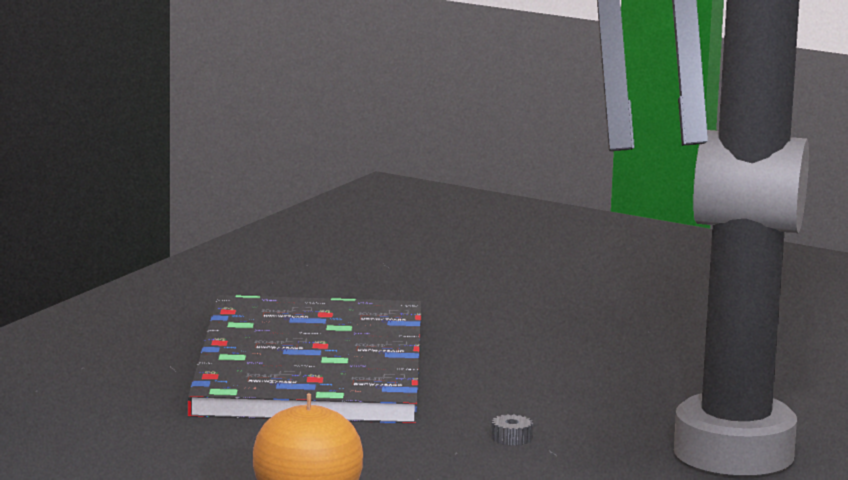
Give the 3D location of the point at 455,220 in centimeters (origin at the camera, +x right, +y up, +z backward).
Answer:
(2.8, 1.7, -226.2)

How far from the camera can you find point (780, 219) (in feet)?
5.404

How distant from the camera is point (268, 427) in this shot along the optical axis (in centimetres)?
160.4

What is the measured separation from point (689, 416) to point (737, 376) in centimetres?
4.3

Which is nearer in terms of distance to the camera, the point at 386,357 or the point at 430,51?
the point at 386,357

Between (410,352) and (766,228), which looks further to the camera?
(410,352)

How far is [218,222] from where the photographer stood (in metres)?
4.575

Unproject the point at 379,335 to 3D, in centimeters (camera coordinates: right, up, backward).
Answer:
(-3.3, -7.0, -190.5)

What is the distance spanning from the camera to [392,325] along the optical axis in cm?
192.8

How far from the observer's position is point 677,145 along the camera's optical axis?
9.657ft

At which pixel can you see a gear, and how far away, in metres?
[511, 430], 1.734 metres

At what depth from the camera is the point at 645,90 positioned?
2947mm

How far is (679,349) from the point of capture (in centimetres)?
194.0

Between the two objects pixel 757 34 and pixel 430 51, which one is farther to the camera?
pixel 430 51

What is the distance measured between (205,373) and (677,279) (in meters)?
0.471

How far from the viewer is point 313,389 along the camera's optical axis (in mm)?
1788

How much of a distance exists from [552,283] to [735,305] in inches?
16.95

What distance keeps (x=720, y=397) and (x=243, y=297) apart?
446mm
